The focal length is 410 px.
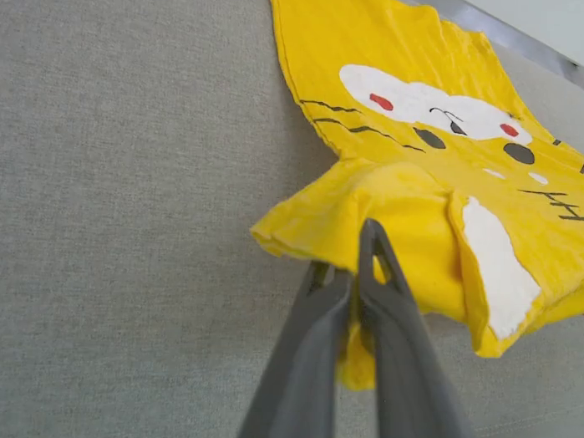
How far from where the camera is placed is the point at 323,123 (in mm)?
291

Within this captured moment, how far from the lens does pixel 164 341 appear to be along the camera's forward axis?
231 mm

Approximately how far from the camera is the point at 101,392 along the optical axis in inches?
8.37

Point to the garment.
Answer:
(423, 169)

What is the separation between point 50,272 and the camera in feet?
0.721

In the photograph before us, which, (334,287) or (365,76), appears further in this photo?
(365,76)

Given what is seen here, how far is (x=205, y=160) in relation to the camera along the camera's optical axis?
271 mm

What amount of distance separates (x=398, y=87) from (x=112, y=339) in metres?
0.303

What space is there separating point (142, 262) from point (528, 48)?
163.9 cm

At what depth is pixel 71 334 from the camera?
0.705 feet

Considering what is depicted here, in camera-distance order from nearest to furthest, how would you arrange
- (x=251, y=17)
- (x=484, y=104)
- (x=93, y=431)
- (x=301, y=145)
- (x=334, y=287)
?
(x=334, y=287)
(x=93, y=431)
(x=301, y=145)
(x=251, y=17)
(x=484, y=104)

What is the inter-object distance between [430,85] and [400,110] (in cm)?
8.3

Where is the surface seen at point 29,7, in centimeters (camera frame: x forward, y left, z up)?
(26.3, 16.3, 13.2)

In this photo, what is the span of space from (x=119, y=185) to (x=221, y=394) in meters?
0.132

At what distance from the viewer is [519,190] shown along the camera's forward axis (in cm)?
29.1

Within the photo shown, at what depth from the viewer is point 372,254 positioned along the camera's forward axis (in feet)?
0.304

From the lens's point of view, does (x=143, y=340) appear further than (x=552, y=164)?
No

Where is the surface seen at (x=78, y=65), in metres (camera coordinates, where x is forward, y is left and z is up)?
(0.260, 0.130, 0.095)
